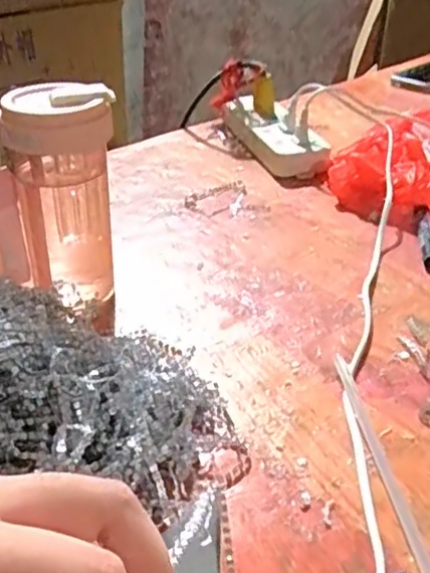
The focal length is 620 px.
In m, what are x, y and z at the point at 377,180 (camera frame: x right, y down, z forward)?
(0.166, -0.108, 0.668)

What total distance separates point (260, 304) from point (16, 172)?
228mm

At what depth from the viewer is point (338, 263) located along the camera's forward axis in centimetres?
59.3

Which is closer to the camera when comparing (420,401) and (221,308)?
(420,401)

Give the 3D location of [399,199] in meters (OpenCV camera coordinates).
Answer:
(0.186, -0.087, 0.659)

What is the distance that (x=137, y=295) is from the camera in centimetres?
55.5

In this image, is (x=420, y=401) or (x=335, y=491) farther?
(x=420, y=401)

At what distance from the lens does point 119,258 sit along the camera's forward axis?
60.6 centimetres

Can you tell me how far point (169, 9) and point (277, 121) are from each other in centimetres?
182.0

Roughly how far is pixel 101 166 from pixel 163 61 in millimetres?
2263

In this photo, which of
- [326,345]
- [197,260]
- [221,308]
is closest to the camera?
[326,345]

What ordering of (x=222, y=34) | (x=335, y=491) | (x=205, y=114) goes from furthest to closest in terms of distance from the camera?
(x=222, y=34)
(x=205, y=114)
(x=335, y=491)

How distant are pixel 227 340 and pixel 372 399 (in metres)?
0.120

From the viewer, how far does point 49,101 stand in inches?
18.01

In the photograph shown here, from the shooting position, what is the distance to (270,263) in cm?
60.0

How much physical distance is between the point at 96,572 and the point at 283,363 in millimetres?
336

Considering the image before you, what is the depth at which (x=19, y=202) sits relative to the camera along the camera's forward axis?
1.592 feet

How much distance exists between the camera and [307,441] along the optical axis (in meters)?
0.405

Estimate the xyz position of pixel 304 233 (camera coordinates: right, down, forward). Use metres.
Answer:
(0.090, -0.053, 0.646)

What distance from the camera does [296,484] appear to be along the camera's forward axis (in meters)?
0.375

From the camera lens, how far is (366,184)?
2.219ft

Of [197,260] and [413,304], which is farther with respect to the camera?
[197,260]

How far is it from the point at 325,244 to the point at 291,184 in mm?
154
